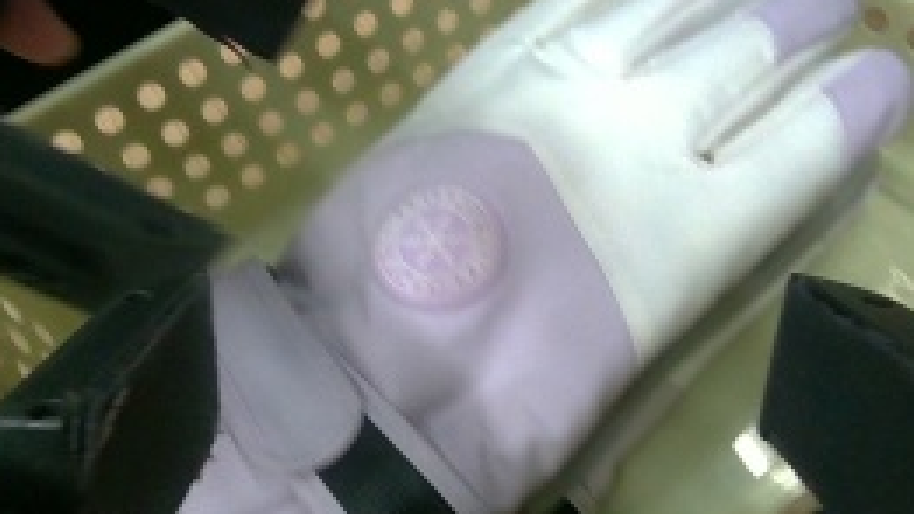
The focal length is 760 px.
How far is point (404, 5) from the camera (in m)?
0.268
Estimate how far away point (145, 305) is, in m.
0.085
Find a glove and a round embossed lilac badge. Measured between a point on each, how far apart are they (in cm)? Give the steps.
Glove: pixel (646, 127), depth ≈ 17.0 cm
Round embossed lilac badge: pixel (439, 239), depth ≈ 16.8 cm
Offset across the image ≈ 5.3 cm
Depth offset = 17.0 − 16.8 = 0.2 cm
Total distance = √(offset across the image² + depth offset²) = √(5.3² + 0.2²) = 5.3 cm
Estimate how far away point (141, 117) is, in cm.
24.5
